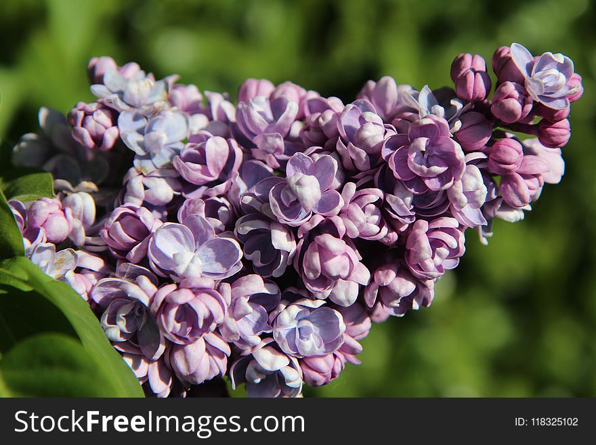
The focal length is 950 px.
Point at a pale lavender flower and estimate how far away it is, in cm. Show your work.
Position in the image: (129, 309)
Edges: (116, 270), (149, 358)
Span in the image = sqrt((149 - 116)^2 + (358 - 270)^2) = 94 px
Real span ≈ 1.9 cm
Distance = focal length * real span / span in the image = 950 * 1.9 / 94 = 19.2 cm
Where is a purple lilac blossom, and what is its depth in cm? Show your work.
Position in the image: (281, 210)
Edges: (33, 263), (569, 137)
Span in the image = sqrt((569 - 33)^2 + (263 - 137)^2) = 551 px
Real span ≈ 11.6 cm
Distance = focal length * real span / span in the image = 950 * 11.6 / 551 = 20.0 cm
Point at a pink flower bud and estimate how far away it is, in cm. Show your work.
Position in the image: (471, 77)
Edges: (462, 54), (478, 99)
Span in the image = sqrt((478 - 462)^2 + (99 - 54)^2) = 48 px
Real span ≈ 1.0 cm
Distance = focal length * real span / span in the image = 950 * 1.0 / 48 = 19.8 cm
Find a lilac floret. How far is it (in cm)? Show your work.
Position in the image: (193, 251)
Edges: (149, 245), (241, 257)
Span in the image = sqrt((241 - 149)^2 + (257 - 245)^2) = 93 px
Real span ≈ 1.9 cm
Distance = focal length * real span / span in the image = 950 * 1.9 / 93 = 19.4 cm
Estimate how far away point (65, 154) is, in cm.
22.8
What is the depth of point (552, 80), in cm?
19.6
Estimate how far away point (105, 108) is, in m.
0.215
